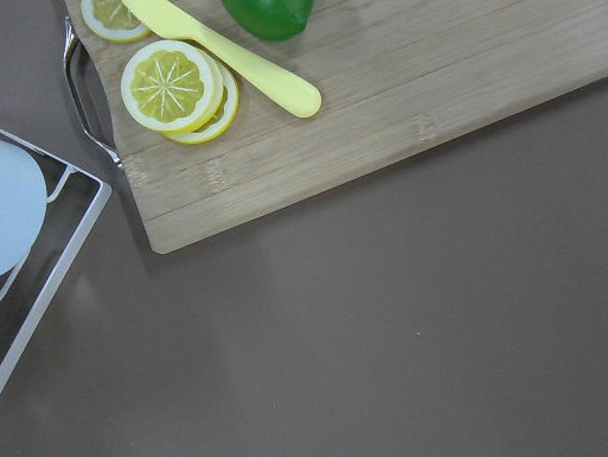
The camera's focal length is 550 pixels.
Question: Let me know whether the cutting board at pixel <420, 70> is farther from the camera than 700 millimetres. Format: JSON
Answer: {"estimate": false}

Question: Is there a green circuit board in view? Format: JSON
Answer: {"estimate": false}

